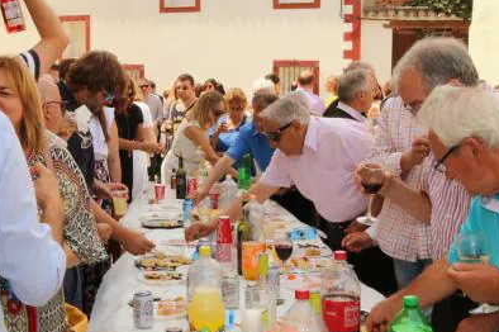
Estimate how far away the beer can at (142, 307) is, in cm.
310.2
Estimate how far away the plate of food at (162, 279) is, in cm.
383.2
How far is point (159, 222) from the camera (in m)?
5.406
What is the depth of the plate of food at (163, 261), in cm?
413.3
